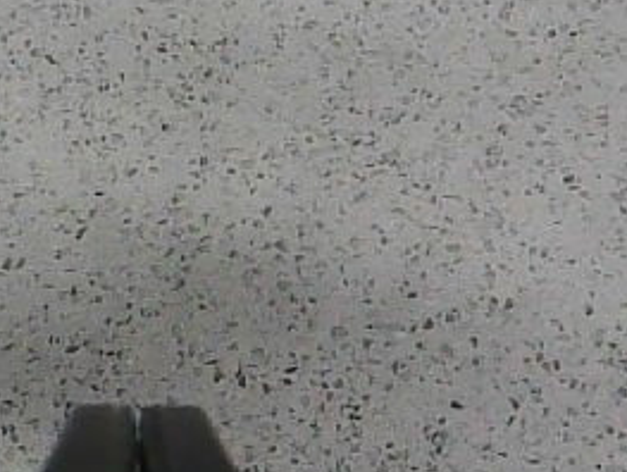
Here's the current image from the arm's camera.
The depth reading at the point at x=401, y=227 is 12.1 inches.
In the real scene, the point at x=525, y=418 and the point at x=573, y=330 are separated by 1.0 inches, point to point.
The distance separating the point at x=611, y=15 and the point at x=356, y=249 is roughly 4.0 inches.
